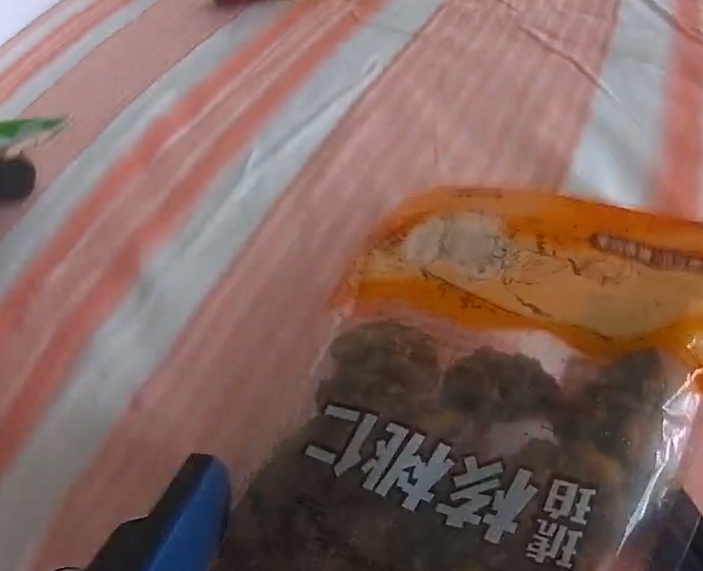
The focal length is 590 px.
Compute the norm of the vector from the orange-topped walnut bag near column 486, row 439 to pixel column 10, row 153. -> 0.246 meters
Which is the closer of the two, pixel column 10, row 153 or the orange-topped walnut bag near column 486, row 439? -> the orange-topped walnut bag near column 486, row 439
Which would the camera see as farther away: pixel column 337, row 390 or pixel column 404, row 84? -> pixel column 404, row 84
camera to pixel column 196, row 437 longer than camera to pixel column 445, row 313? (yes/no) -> yes
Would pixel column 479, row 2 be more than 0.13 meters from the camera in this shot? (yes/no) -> yes
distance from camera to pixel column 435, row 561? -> 0.073 meters
